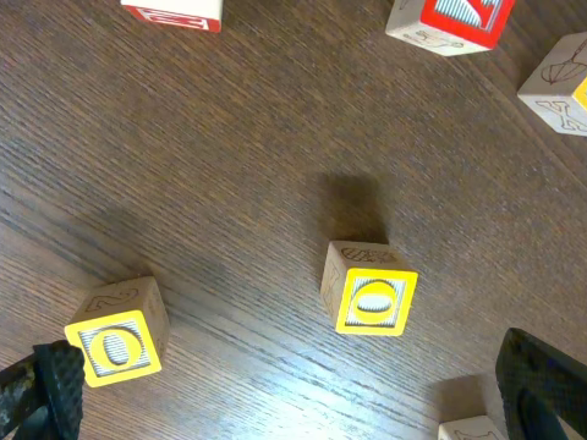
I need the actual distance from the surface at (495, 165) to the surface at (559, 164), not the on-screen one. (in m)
That's roughly 0.033 meters.
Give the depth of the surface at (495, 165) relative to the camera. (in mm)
Estimated at 188 millimeters.
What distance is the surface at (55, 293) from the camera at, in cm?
17.3 centimeters from the camera.
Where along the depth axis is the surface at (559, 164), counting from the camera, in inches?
I'd estimate 7.6 inches.
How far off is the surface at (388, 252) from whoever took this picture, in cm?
It's roughly 18.0 centimeters from the lens.
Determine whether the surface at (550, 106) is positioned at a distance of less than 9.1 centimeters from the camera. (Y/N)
N.
